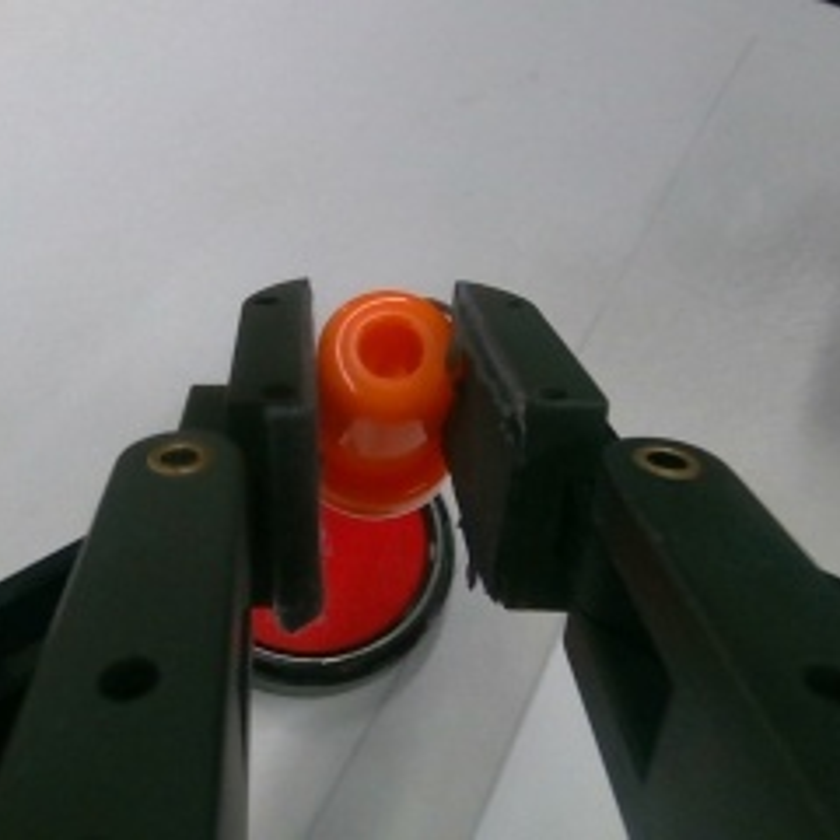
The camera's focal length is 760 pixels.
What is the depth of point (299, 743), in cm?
16.2
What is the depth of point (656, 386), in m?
0.228
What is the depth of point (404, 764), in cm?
16.2
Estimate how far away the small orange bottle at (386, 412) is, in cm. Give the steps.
Actual size ≈ 3.1 cm
Endpoints: (386, 292), (386, 516)
Size in pixels = 516 - 292 = 224 px
Depth = focal length * actual size / size in pixels = 760 * 3.1 / 224 = 10.5 cm
